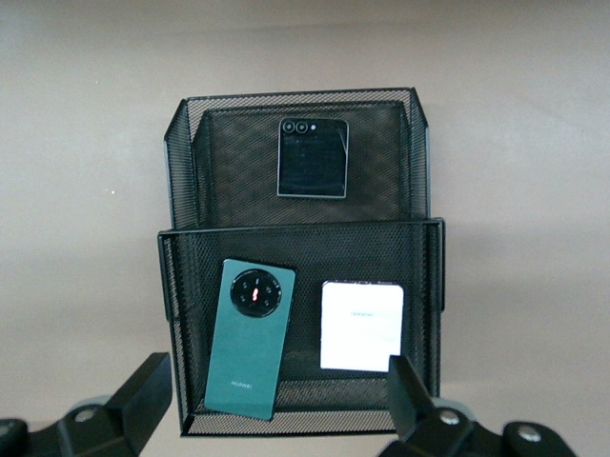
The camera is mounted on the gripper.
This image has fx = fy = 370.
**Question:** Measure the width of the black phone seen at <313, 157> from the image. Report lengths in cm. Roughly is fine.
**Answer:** 7 cm

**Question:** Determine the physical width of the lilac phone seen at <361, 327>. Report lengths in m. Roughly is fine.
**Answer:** 0.07 m

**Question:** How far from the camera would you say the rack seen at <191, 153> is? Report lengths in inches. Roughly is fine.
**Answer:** 16 in

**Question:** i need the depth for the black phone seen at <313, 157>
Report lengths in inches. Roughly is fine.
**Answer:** 15 in

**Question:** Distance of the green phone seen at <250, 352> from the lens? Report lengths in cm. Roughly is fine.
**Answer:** 36 cm

